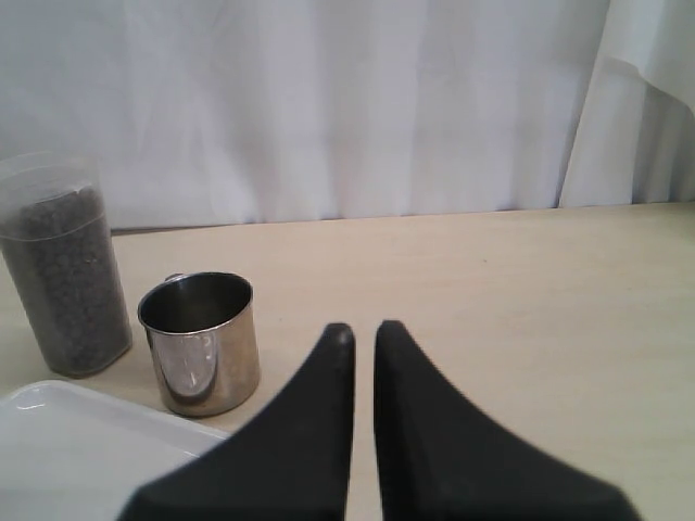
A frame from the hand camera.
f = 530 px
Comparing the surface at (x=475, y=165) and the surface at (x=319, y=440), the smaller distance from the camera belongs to the surface at (x=319, y=440).
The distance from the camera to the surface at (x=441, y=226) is 0.705 m.
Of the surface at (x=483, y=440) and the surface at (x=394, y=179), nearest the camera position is the surface at (x=483, y=440).
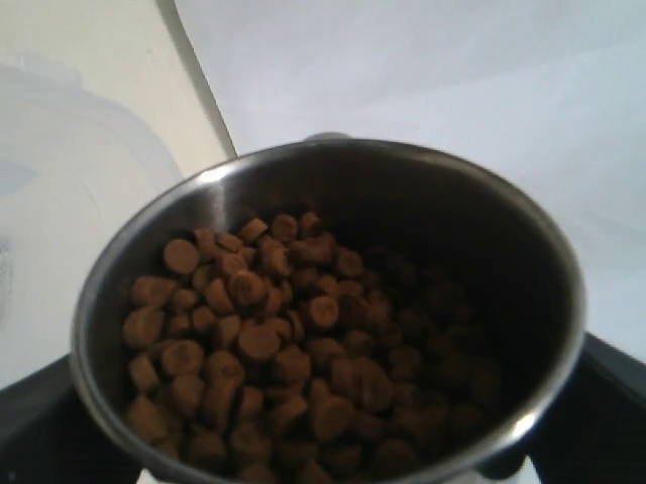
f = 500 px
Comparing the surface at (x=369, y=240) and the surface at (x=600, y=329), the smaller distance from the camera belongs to the surface at (x=369, y=240).
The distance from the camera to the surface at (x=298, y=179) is 0.115 m.
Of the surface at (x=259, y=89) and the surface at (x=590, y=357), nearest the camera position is the surface at (x=590, y=357).
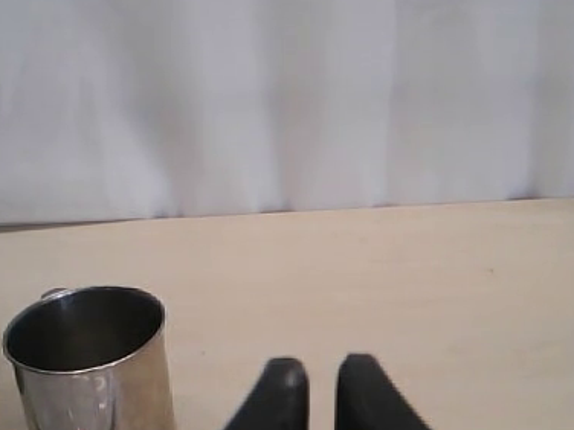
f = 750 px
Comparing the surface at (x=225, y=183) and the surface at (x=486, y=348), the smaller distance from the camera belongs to the surface at (x=486, y=348).
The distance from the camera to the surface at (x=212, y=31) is 0.652 m.
